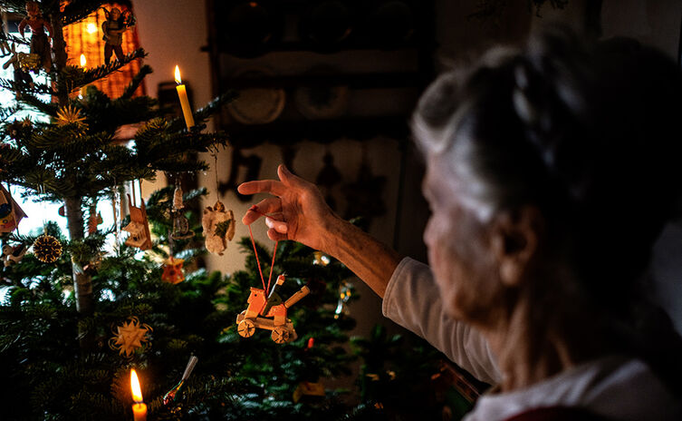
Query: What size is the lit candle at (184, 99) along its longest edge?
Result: 3.2 in
